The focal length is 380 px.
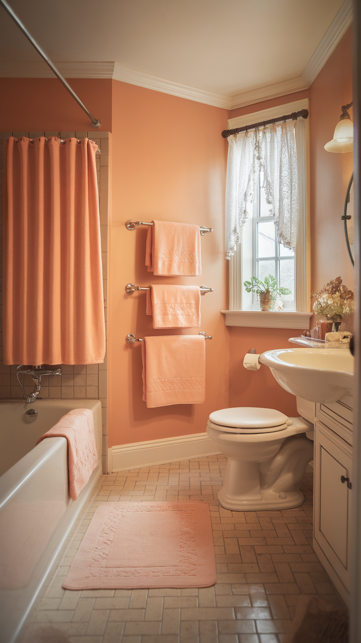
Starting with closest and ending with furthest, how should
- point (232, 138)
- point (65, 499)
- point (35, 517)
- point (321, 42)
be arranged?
1. point (35, 517)
2. point (65, 499)
3. point (321, 42)
4. point (232, 138)

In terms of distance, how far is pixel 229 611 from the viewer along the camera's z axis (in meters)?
1.29

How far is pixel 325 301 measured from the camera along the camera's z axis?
1.87 m

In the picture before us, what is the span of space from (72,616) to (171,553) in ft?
1.49

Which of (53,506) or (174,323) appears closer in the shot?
(53,506)

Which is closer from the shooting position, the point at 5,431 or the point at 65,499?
the point at 65,499

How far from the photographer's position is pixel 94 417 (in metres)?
2.10

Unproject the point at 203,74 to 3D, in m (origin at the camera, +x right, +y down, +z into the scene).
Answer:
(0.14, -1.50, 2.33)

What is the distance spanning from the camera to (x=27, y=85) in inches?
85.7

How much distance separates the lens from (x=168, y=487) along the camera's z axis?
7.06 ft

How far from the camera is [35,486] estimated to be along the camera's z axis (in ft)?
4.21

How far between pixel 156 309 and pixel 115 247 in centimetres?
46

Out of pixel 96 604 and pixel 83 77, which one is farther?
pixel 83 77

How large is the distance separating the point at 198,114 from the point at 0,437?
2.32 m

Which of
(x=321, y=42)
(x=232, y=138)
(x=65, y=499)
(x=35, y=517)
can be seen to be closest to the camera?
(x=35, y=517)

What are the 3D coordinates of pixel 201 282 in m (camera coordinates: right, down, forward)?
(0.14, -0.26, 2.57)

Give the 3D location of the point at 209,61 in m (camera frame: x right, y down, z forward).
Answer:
(0.17, -1.49, 2.19)

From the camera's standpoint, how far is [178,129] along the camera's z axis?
8.11ft

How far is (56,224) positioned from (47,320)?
1.67ft

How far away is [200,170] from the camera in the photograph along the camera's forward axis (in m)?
2.54

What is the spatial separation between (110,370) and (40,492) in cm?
104

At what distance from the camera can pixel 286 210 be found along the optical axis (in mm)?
2340

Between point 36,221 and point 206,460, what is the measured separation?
180 cm
